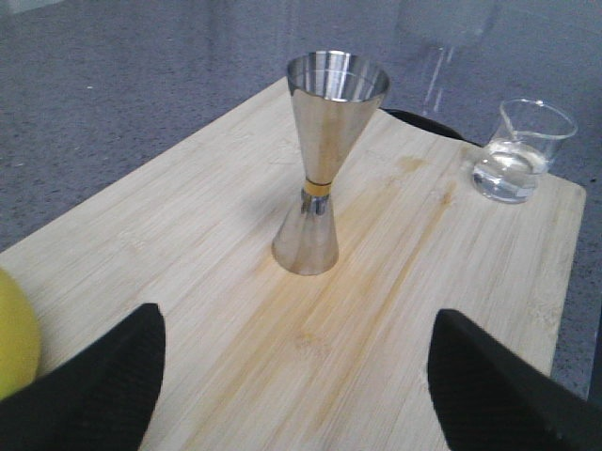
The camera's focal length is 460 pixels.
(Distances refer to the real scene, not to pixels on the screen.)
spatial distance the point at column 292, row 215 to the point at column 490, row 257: 0.134 metres.
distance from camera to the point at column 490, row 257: 0.298 metres.
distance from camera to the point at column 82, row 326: 0.224 metres.
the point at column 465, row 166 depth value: 0.372 metres.
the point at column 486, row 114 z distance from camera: 0.477 metres.
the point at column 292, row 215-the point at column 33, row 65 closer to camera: The point at column 292, row 215.
